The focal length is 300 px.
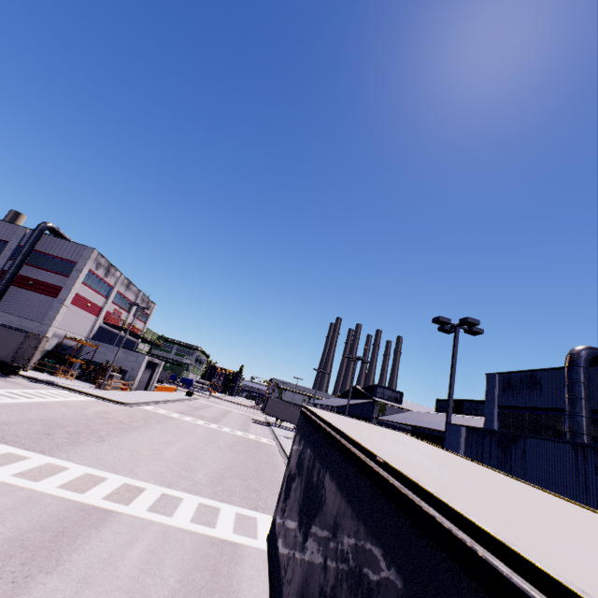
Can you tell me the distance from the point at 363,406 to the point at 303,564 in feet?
161

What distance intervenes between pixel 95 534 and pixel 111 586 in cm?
199

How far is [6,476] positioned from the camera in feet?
29.5

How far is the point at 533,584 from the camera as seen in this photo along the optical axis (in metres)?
1.17

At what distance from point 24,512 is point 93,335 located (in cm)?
4046

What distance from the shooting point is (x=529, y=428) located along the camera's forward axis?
18547 mm

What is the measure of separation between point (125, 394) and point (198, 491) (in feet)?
89.9

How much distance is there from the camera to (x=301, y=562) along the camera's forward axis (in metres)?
3.81

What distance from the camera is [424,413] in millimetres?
41031

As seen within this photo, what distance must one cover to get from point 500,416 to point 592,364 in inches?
282

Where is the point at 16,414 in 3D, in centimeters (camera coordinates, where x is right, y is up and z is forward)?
(-1468, -599, 1553)

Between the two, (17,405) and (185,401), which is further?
(185,401)

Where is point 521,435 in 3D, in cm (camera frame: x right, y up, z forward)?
(717, -441, 962)

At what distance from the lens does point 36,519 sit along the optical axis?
24.1ft

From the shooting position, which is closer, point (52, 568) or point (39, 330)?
point (52, 568)

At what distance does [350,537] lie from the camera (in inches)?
106

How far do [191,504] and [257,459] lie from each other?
37.8 feet

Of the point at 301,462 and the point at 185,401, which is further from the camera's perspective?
the point at 185,401

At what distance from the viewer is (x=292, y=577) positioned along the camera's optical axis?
3945 millimetres

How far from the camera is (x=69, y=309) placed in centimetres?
3547

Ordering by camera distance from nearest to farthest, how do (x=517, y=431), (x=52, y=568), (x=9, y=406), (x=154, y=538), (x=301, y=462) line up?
(x=301, y=462) → (x=52, y=568) → (x=154, y=538) → (x=9, y=406) → (x=517, y=431)

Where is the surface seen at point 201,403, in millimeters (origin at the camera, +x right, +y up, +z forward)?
(-18573, -19817, 56875)

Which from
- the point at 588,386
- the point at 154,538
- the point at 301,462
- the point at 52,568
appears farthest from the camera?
the point at 588,386
